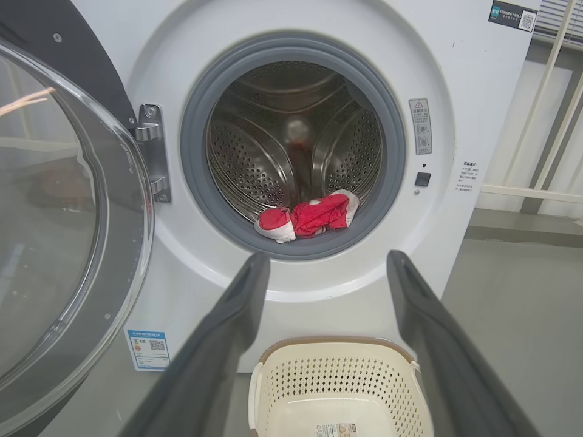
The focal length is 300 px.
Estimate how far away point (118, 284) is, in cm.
30.1
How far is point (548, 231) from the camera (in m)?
1.469
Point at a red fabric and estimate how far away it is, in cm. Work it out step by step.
Location: (322, 214)
Opposite edges: (292, 223), (346, 209)
Size in pixels = sqrt((346 - 292)^2 + (223 - 209)^2) = 56 px
Actual size ≈ 10.1 cm
Distance = focal length * actual size / size in pixels = 300 * 10.1 / 56 = 54.1 cm
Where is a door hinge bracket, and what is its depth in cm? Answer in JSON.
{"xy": [149, 134], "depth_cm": 38.2}
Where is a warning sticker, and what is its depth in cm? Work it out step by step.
Location: (419, 107)
Opposite edges: (417, 98), (425, 153)
Size in pixels = sqrt((425 - 417)^2 + (153 - 98)^2) = 56 px
Actual size ≈ 8.0 cm
Distance = focal length * actual size / size in pixels = 300 * 8.0 / 56 = 42.9 cm
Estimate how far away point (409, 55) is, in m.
0.385
